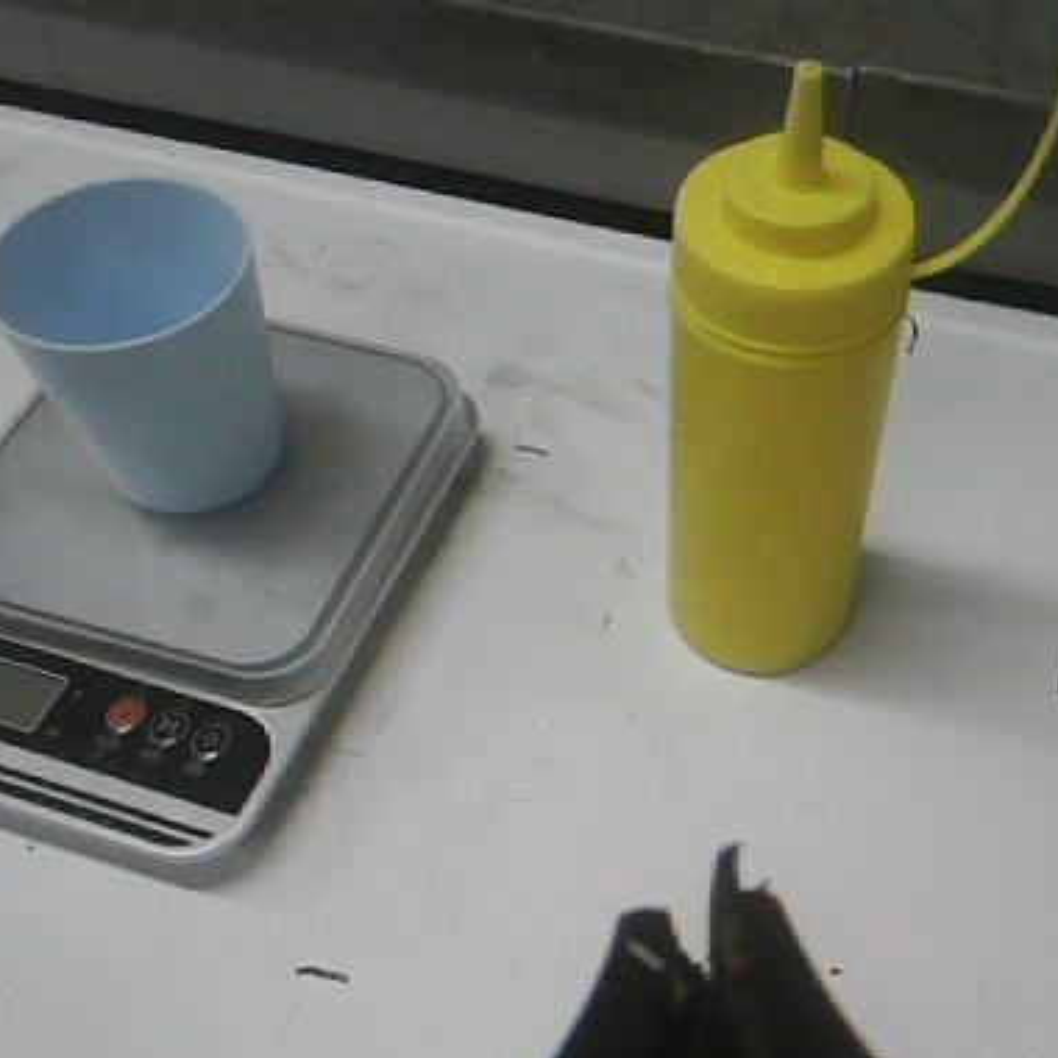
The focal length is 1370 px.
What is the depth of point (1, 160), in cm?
61.8
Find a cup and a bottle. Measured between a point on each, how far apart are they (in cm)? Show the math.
Cup: pixel (121, 290), depth ≈ 42.5 cm
Bottle: pixel (794, 229), depth ≈ 32.5 cm
Gap across the image ≈ 20.0 cm
Depth gap = 42.5 − 32.5 = 10.0 cm
Distance = √(gap across the image² + depth gap²) = √(20.0² + 10.0²) = 22.4 cm
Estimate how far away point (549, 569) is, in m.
0.483
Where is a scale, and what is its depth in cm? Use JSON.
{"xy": [96, 675], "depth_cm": 42.9}
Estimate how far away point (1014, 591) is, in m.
0.482
